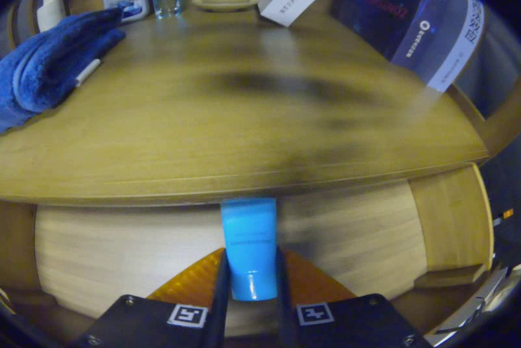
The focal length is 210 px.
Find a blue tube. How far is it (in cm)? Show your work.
Pixel: (249, 248)
Edge pixels: (225, 249), (276, 249)
Apparent size = 276 − 225 = 51 px
Actual size ≈ 3.4 cm
Distance = focal length × actual size / apparent size = 210 × 3.4 / 51 = 14.0 cm
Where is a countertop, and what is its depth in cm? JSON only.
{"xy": [223, 124], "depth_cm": 9.2}
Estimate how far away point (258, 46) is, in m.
0.133
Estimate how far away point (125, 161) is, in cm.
7.9
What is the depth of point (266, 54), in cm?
12.7
